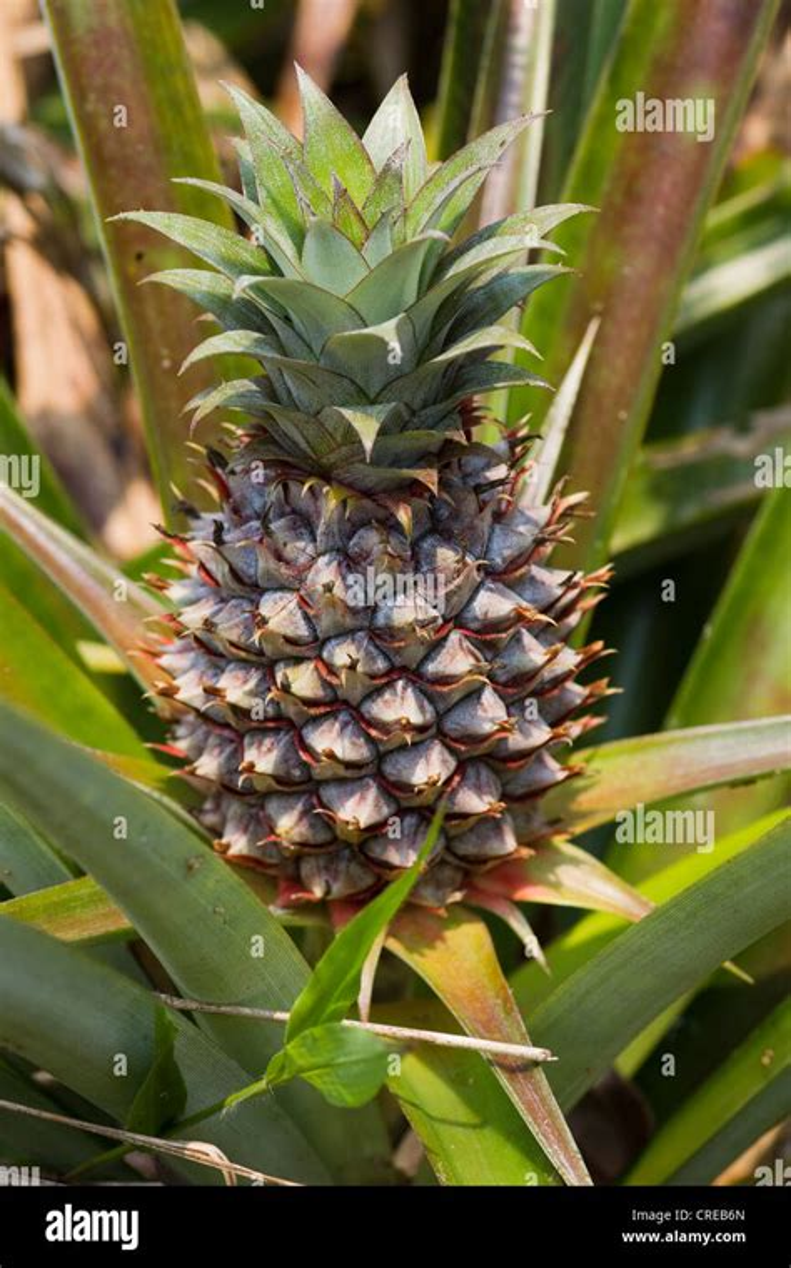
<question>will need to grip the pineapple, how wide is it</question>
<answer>approximately 12.2cm</answer>
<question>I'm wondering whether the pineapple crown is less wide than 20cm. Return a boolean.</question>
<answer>true</answer>
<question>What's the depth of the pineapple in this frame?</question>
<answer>approximately 62.7cm</answer>
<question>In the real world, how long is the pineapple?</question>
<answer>approximately 25.1cm</answer>
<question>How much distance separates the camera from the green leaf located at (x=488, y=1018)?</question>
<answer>approximately 61.7cm</answer>
